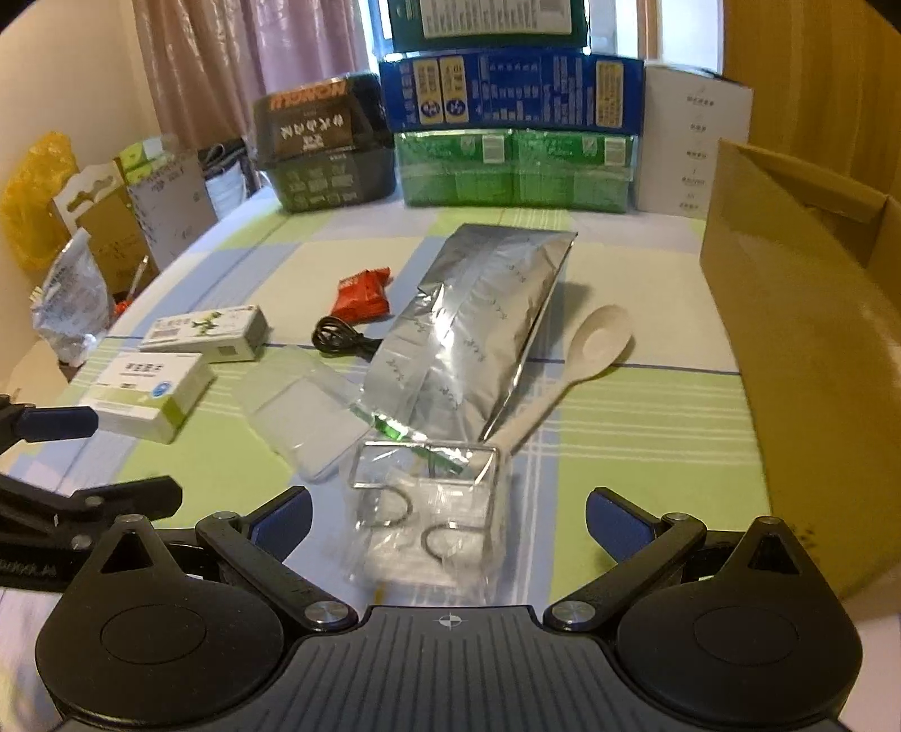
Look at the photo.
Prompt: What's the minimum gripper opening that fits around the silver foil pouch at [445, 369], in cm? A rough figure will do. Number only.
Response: 8

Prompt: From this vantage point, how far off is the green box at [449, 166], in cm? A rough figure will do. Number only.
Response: 42

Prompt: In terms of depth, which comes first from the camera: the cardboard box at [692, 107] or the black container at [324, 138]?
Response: cardboard box

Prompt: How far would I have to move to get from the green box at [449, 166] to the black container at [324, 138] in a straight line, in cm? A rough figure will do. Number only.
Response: 16

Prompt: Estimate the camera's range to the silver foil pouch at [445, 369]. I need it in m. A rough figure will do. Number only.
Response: 0.23

